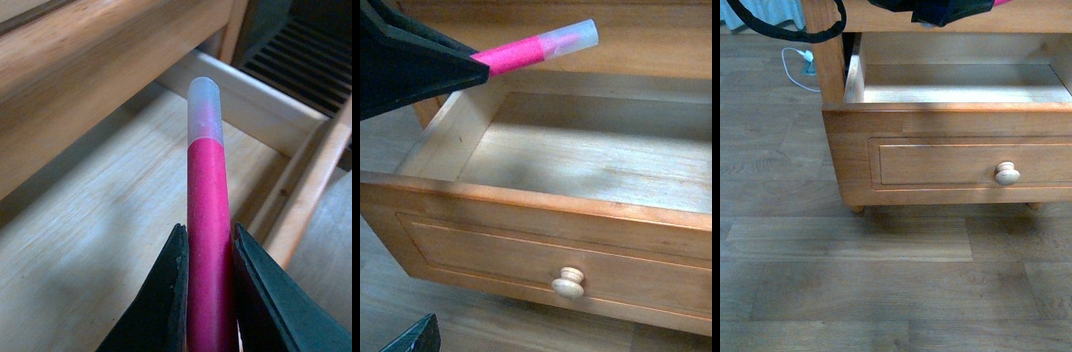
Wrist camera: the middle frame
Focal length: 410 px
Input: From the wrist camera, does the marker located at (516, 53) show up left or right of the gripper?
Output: left
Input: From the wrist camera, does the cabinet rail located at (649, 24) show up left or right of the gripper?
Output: right
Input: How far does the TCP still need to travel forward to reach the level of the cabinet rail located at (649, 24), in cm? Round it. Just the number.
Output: 28
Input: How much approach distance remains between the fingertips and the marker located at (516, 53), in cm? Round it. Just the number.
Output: 19
